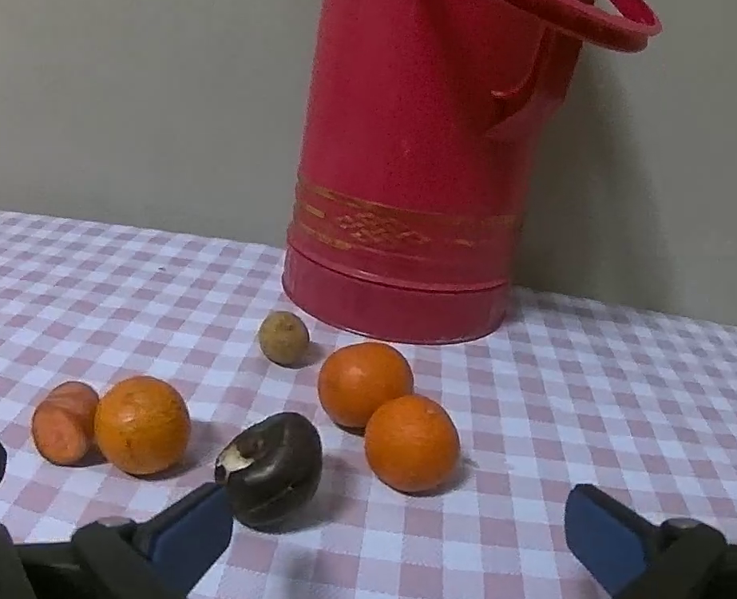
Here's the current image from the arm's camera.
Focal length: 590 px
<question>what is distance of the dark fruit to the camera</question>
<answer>About 191 mm</answer>
